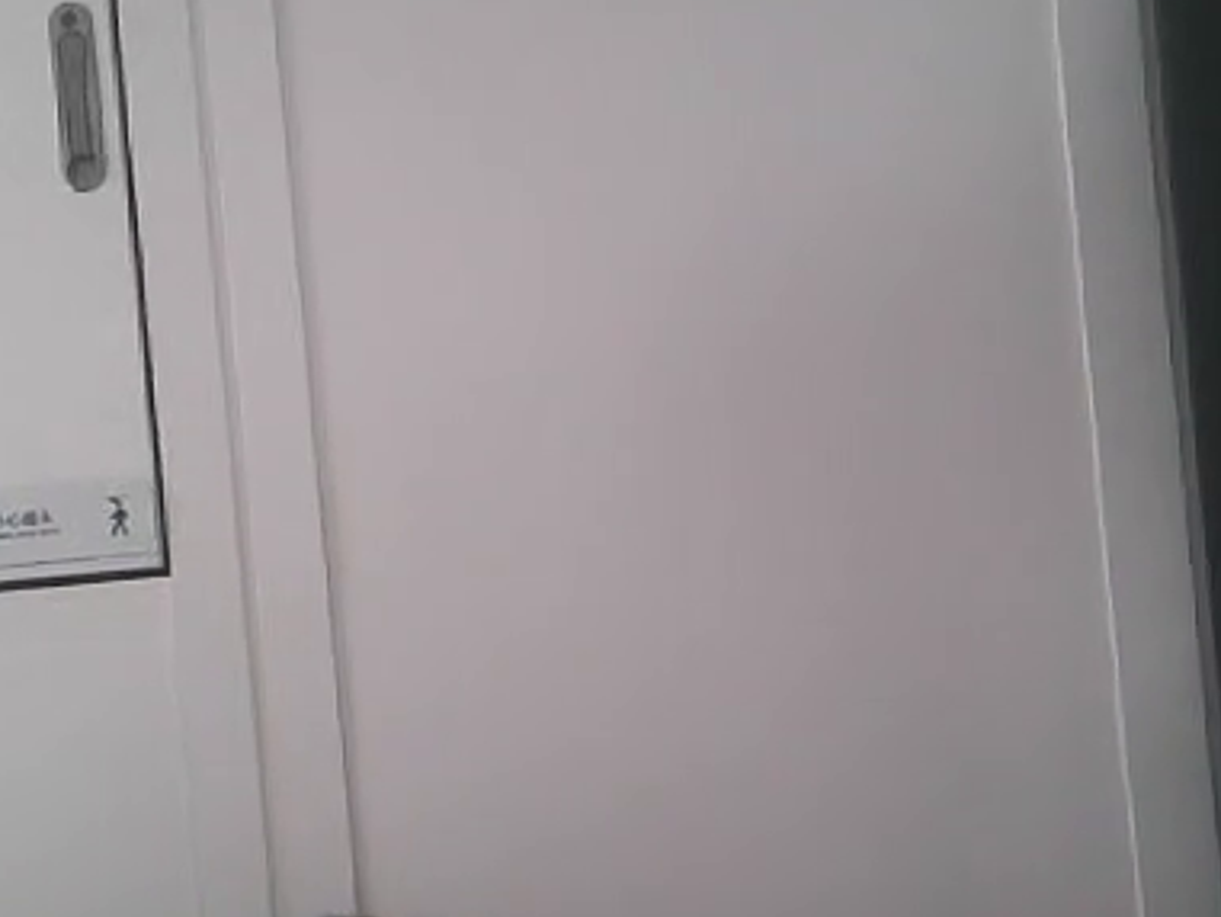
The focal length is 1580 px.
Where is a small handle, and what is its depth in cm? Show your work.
Position in the image: (78, 100)
Opposite edges: (71, 4), (85, 190)
Apparent size = sqrt((85 - 71)**2 + (190 - 4)**2) = 187 px
Real size ~ 12.0 cm
Depth = focal length * real size / apparent size = 1580 * 12.0 / 187 = 101.4 cm
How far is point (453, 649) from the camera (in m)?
0.962
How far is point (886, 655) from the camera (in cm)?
91.3
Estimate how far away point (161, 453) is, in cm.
100.5
